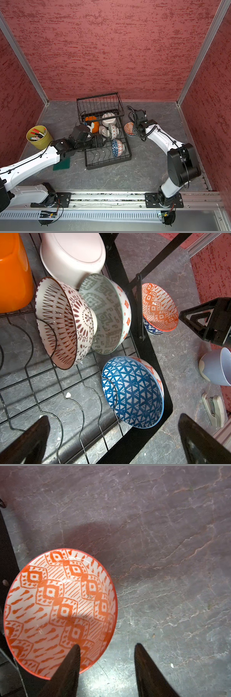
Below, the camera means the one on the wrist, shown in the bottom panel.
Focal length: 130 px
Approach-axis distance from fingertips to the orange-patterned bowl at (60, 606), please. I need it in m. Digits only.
0.08

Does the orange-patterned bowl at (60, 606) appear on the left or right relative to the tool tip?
left

